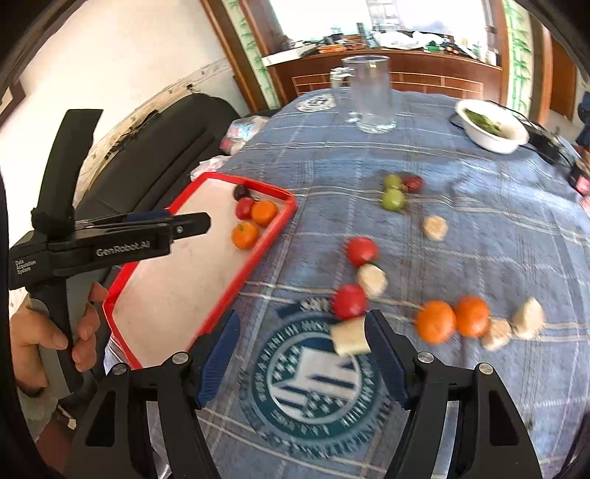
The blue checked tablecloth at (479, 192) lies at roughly 9.2 inches from the camera.
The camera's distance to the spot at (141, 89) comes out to 29.7 inches.
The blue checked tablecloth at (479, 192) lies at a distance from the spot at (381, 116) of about 8.7 inches.
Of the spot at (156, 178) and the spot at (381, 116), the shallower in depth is the spot at (381, 116).
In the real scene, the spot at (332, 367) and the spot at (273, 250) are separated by 6.0 inches, point to point.
